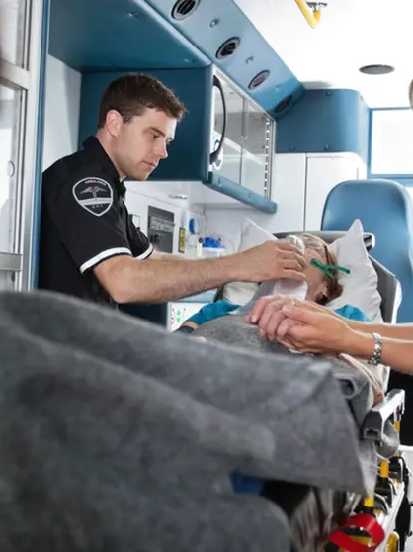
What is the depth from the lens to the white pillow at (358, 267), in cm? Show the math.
Opposite edges: (358, 218), (358, 308)
Actual size across the line of sight ≈ 33.6 cm
Apparent size = 308 - 218 = 90 px
Focal length ≈ 730 px
Depth = focal length · actual size / apparent size = 730 · 33.6 / 90 = 272.5 cm
